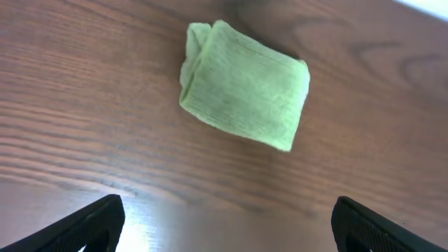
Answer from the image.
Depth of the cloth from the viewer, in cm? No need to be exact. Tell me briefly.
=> Looks like 25 cm.
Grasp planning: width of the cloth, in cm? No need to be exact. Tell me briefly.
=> Probably around 15 cm.
